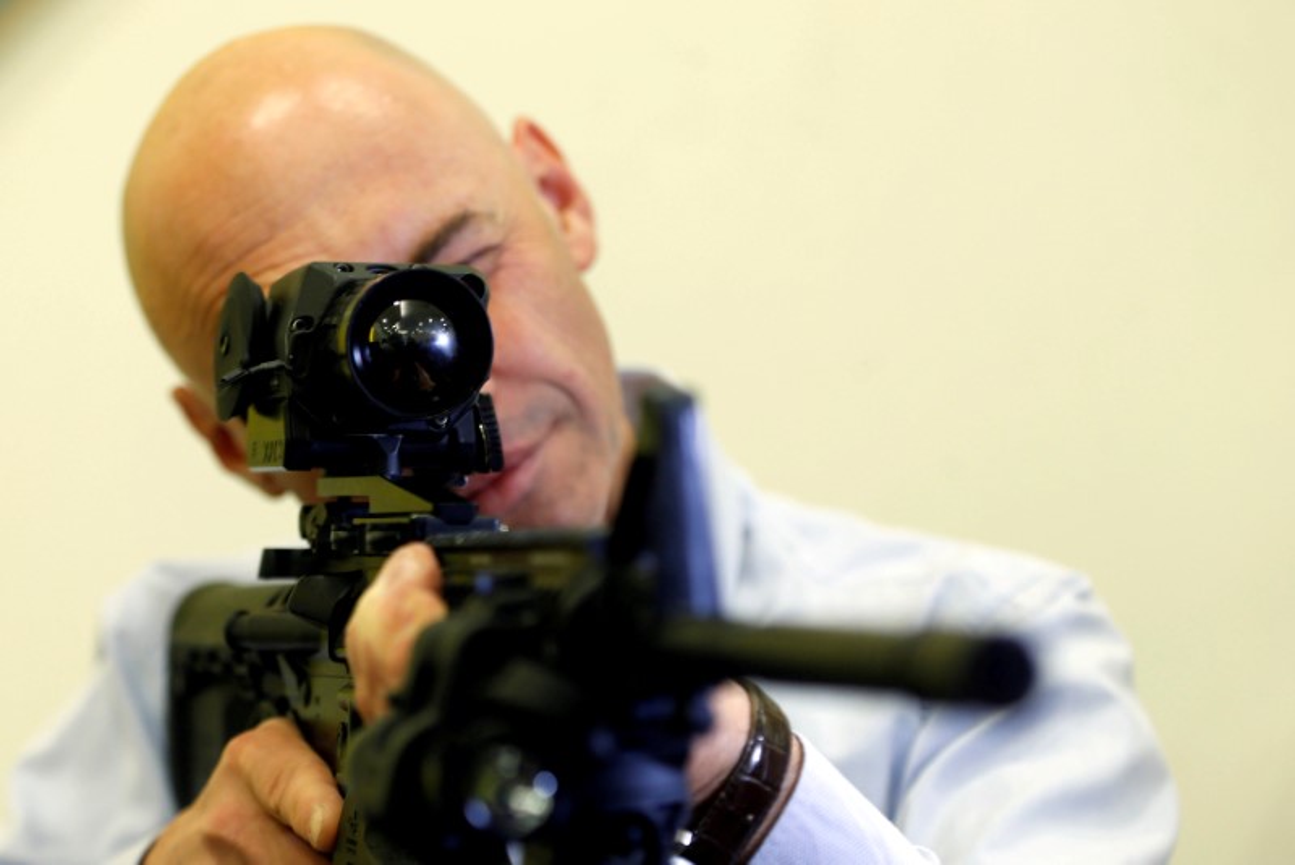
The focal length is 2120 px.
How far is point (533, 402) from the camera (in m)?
0.851
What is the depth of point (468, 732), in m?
0.512
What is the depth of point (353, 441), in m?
0.674
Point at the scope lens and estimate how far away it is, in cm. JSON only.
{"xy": [411, 353], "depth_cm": 63.7}
